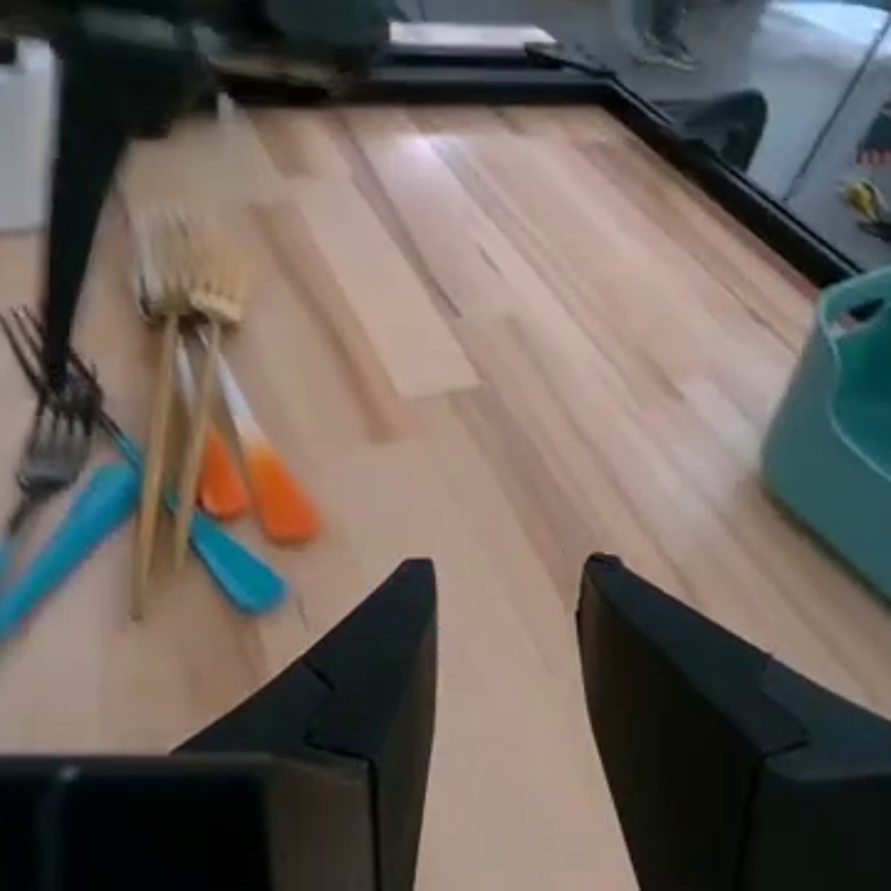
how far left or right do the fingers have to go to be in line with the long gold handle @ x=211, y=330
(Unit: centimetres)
Left: 12 cm
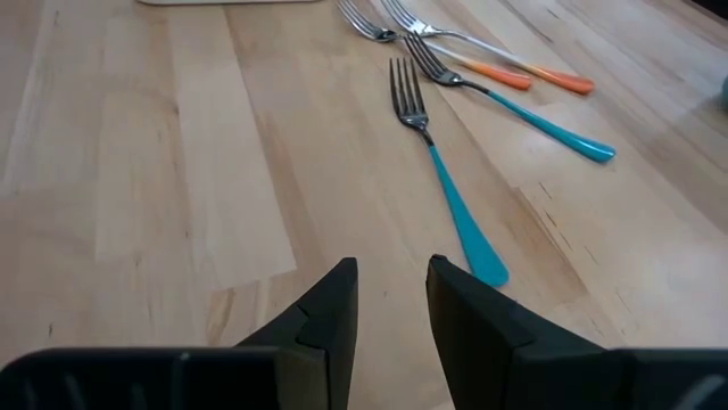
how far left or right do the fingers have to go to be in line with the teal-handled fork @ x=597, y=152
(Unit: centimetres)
Right: 15 cm
